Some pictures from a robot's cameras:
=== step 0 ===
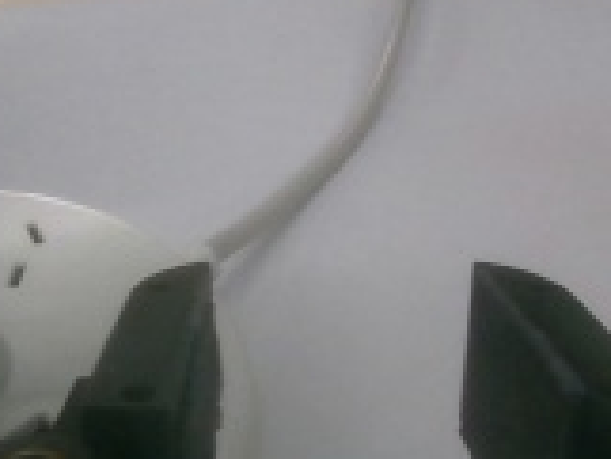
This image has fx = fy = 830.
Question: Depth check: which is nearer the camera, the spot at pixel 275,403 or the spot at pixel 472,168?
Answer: The spot at pixel 275,403

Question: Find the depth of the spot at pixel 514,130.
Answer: 31.7 cm

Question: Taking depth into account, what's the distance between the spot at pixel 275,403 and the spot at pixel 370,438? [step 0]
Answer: 2.3 cm

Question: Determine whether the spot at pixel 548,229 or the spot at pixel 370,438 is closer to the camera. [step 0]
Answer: The spot at pixel 370,438

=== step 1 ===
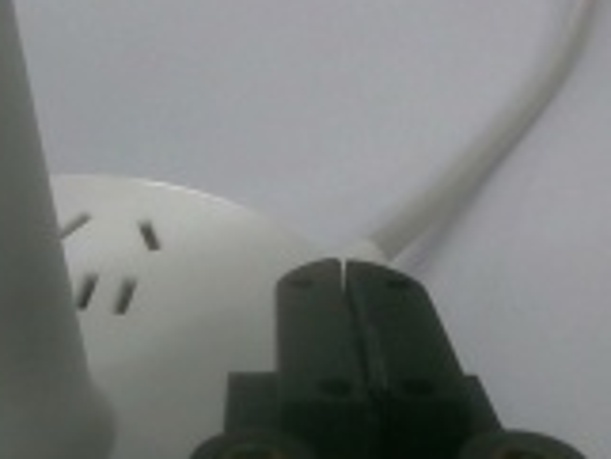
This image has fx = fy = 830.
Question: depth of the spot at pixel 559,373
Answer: 16.2 cm

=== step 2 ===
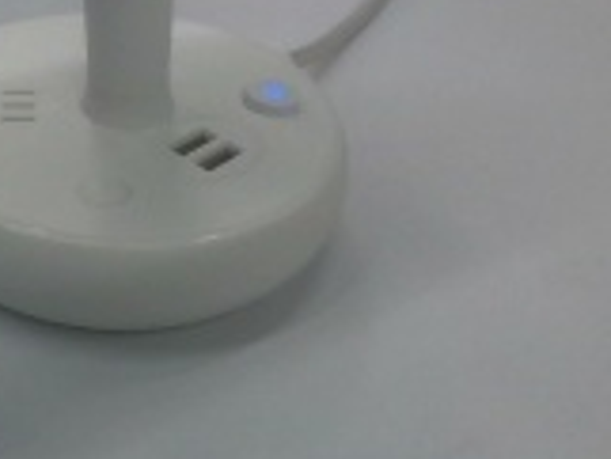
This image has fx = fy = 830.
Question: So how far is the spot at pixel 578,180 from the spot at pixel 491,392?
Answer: 10.8 cm

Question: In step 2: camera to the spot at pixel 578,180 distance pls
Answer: 27.9 cm

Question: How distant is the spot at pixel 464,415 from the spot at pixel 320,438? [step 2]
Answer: 3.6 cm

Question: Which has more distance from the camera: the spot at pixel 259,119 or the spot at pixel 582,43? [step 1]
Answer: The spot at pixel 582,43

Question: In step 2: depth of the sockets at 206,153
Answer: 20.5 cm

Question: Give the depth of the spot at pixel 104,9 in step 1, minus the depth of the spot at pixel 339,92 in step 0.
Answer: -6.2 cm

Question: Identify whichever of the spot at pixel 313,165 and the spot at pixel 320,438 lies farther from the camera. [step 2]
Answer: The spot at pixel 313,165

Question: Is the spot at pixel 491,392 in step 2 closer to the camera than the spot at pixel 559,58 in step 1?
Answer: Yes

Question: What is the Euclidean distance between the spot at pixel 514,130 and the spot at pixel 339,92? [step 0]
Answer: 6.7 cm

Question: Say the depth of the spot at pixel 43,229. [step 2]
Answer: 17.5 cm

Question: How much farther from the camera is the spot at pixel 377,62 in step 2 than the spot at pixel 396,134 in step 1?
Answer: 10.6 cm

